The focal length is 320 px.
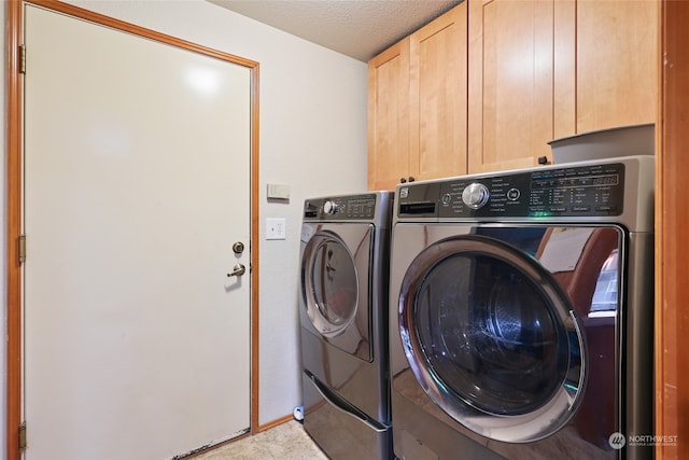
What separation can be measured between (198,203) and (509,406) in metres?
1.53

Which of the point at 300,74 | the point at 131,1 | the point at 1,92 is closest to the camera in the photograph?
the point at 1,92

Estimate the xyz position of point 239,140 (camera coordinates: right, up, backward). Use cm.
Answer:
(-57, 49, -173)

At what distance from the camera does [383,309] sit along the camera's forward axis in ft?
4.13

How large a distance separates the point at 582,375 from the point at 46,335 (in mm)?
1826

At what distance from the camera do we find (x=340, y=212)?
150 centimetres

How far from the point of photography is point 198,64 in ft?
5.24

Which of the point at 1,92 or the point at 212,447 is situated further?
the point at 212,447

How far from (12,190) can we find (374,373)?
156 centimetres

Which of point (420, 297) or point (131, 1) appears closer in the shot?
point (420, 297)

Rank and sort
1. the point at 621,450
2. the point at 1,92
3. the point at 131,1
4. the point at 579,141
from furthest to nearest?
1. the point at 131,1
2. the point at 1,92
3. the point at 579,141
4. the point at 621,450

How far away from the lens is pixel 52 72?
1276 mm

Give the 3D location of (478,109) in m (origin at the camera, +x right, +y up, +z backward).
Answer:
(0.61, 0.55, -1.46)

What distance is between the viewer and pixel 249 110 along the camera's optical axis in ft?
5.76

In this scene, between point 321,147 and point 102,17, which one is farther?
point 321,147

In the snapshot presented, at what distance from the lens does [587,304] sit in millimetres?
682

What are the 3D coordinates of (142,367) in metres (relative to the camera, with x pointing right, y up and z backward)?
(-0.94, -0.64, -1.48)

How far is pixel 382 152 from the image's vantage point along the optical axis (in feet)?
6.61

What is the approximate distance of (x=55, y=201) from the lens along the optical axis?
129 centimetres

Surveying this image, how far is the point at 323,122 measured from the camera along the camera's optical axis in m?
2.05

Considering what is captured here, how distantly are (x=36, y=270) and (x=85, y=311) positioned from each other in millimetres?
241

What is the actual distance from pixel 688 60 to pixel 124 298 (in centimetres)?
188

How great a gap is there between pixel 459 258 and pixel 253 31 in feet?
5.49
